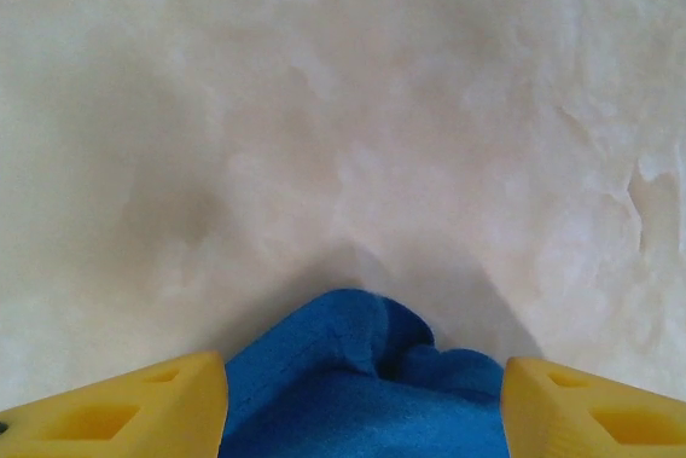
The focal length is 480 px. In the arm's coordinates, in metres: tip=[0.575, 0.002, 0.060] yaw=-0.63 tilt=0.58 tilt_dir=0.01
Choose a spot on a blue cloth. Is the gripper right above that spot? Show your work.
Blue cloth: pixel (348, 401)
Spot straight below the gripper: (313, 332)
Error right in the image ~ 0.005 m
Error up in the image ~ -0.016 m
Image right, in the arm's axes = (cos(yaw), sin(yaw)) = (cos(-0.63), sin(-0.63)) = (0.808, -0.589)
Image up, in the arm's axes = (-sin(yaw), cos(yaw)) = (0.589, 0.808)
Move = error right * image right + error up * image up = 0.005 * (0.808, -0.589) + (-0.016) * (0.589, 0.808) = (-0.005, -0.016) m
Target = tip + move = (0.575, 0.002) + (-0.005, -0.016) = (0.570, -0.014) m
Distance to move = sqrt((-0.005)**2 + (-0.016)**2) = 0.017 m
Lined up (within 0.02 m)? 0.017 < 0.02, so yes
